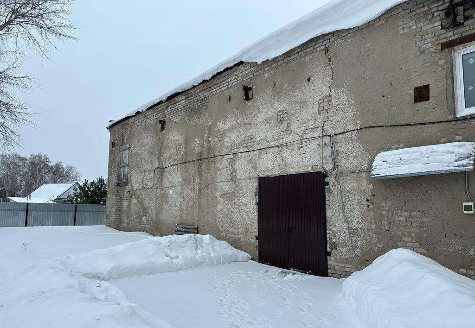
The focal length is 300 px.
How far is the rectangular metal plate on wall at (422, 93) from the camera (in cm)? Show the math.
Endpoints: (421, 85), (421, 102)
Actual size ≈ 26.3 cm
Size in pixels = 102 - 85 = 17 px
Depth = focal length × actual size / size in pixels = 300 × 26.3 / 17 = 464.1 cm
